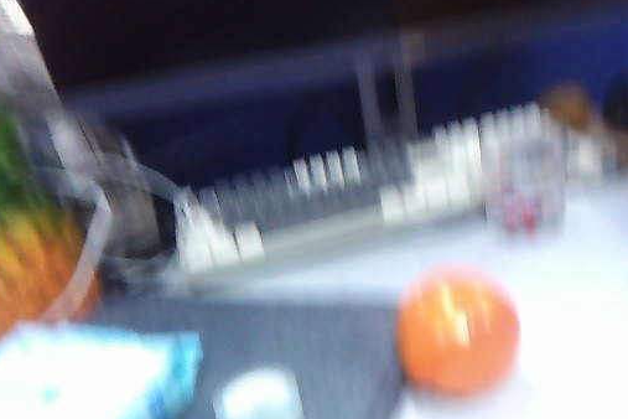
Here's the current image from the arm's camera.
How wide should I open the fingers to get around the orange at 458,334? It measures about 0.069 m.
Range to the orange at 458,334? About 0.307 m.
